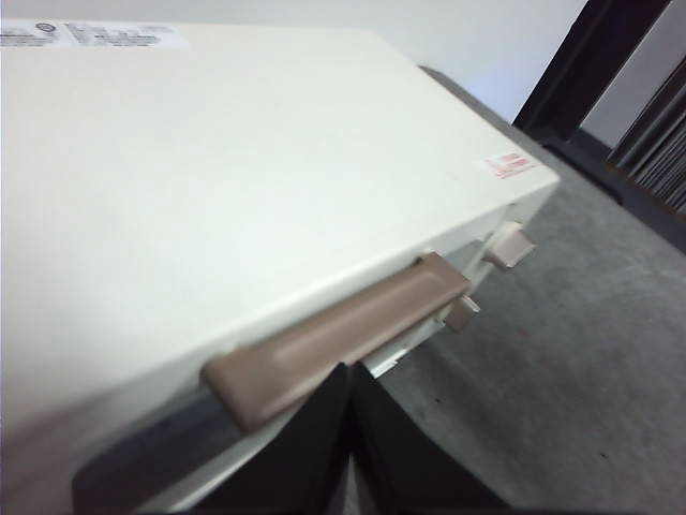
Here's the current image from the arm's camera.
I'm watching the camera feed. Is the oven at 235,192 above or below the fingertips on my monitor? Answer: above
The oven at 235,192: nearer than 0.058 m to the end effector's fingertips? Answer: nope
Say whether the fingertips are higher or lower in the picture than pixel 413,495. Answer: higher
